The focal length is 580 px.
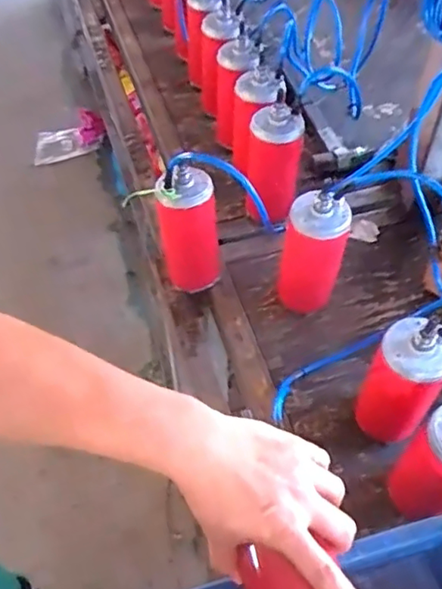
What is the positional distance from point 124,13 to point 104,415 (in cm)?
116.2

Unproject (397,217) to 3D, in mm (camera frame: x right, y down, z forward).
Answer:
(280, -122, 932)

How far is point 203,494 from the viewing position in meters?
0.418

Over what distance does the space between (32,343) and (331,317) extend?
1.673 feet

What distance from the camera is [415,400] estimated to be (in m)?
0.610

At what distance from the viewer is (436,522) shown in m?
0.511

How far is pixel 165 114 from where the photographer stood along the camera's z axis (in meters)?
1.075

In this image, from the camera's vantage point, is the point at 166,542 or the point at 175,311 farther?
the point at 166,542

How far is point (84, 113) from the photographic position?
2092mm

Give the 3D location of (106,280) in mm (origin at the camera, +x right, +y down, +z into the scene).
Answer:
(-367, -45, 1851)

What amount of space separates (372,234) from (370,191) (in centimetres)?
8.5

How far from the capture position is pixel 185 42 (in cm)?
114.8

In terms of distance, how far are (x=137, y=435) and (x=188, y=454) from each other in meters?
0.040

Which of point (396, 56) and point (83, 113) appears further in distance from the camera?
point (83, 113)

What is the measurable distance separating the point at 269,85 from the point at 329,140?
0.662 ft

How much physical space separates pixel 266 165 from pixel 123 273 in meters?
1.080

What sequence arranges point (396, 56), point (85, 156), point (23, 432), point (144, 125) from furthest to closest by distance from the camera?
point (85, 156)
point (144, 125)
point (396, 56)
point (23, 432)

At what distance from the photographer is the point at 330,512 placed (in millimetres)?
444

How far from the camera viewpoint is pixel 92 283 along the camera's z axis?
1.846 m

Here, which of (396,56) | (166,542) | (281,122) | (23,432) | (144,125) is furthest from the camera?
(144,125)

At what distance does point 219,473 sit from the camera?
41.7 centimetres

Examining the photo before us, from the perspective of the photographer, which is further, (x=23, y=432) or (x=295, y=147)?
(x=295, y=147)

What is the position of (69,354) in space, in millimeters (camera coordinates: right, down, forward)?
(-110, 44, 415)
